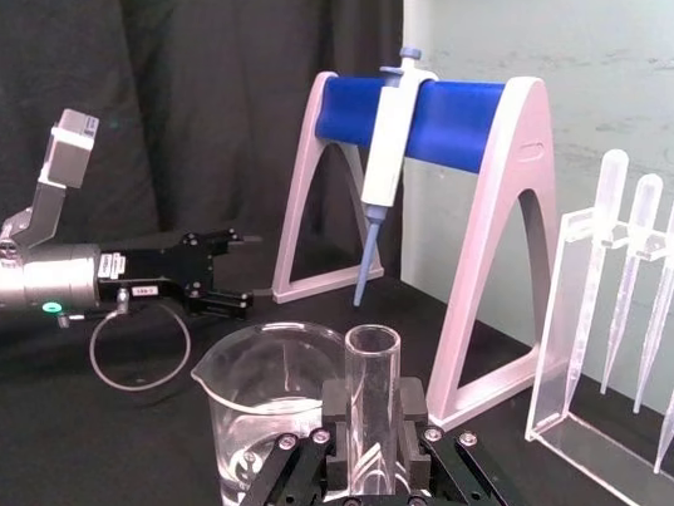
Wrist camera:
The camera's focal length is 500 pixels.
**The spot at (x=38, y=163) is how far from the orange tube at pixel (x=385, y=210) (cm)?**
There isn't an orange tube in this view.

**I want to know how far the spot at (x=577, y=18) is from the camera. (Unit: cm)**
The distance from the camera to the spot at (x=577, y=18) is 69.5 cm.

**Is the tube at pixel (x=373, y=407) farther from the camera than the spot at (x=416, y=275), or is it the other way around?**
Looking at the tube at pixel (x=373, y=407) and the spot at (x=416, y=275), the one further back is the spot at (x=416, y=275).

